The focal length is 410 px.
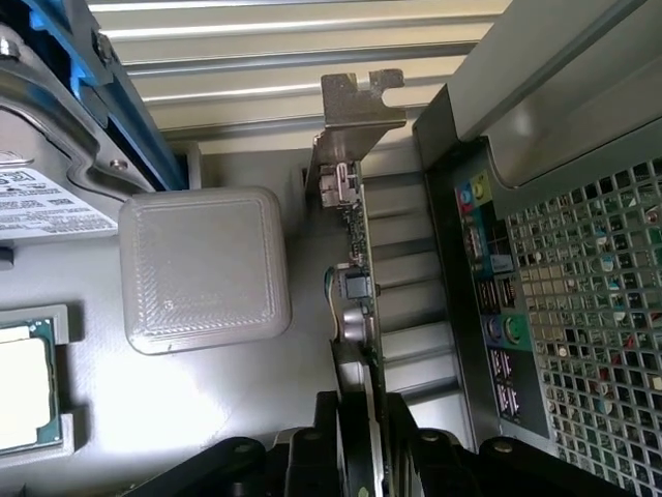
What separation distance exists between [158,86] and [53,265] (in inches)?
4.27

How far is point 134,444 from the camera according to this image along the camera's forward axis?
190 mm

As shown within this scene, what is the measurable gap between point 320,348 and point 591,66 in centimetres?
16.1

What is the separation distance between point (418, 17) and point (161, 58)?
15.6cm

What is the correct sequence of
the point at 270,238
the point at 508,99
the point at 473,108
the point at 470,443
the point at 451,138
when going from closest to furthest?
the point at 270,238 < the point at 508,99 < the point at 473,108 < the point at 451,138 < the point at 470,443

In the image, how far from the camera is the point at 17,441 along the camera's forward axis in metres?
0.17

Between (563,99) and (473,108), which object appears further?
(473,108)

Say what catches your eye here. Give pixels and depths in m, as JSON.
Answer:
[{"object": "CPU chip", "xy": [23, 384], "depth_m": 0.177}]

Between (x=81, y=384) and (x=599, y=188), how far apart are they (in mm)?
228

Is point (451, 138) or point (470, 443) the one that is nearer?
point (451, 138)

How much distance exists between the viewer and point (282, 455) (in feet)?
0.32

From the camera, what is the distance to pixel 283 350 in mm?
207

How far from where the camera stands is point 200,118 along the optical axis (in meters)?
0.22

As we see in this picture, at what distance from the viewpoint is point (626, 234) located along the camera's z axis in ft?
0.40

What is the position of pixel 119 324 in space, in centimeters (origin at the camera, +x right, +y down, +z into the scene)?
(-10.3, 3.5, 19.7)

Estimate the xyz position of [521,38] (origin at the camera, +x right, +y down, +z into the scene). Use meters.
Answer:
(0.064, -0.071, 0.134)

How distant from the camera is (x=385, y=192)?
23.2 cm

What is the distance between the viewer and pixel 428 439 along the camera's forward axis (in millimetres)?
101
